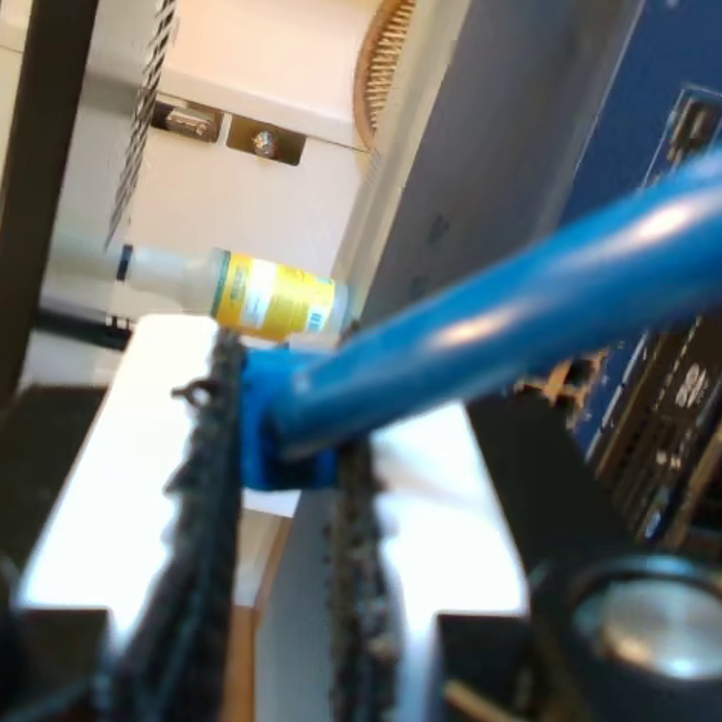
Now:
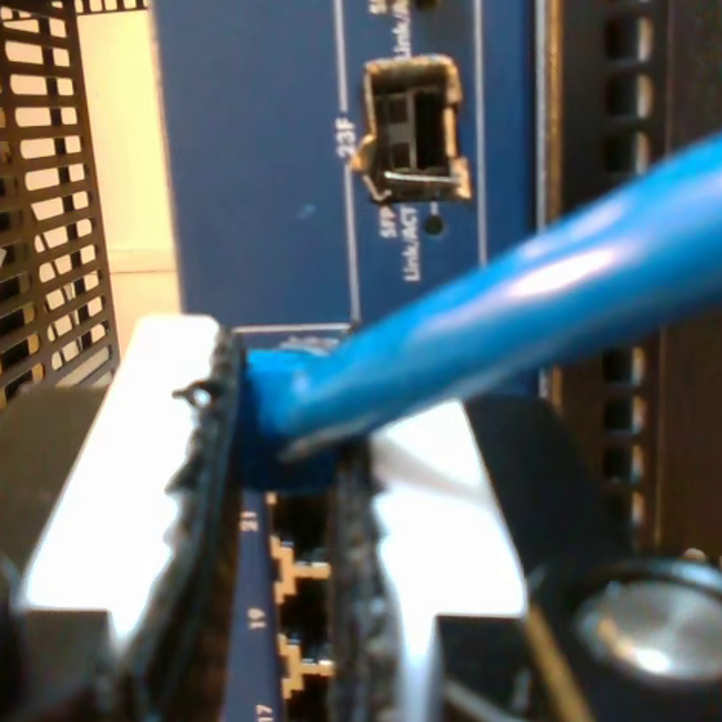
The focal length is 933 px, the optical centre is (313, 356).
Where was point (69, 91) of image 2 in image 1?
out of view
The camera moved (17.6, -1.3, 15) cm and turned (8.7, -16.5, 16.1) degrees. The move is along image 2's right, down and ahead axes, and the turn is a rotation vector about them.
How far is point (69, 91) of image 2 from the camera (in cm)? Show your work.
In image 1: out of view, so can't triangulate
Estimated depth ≈ 48.9 cm
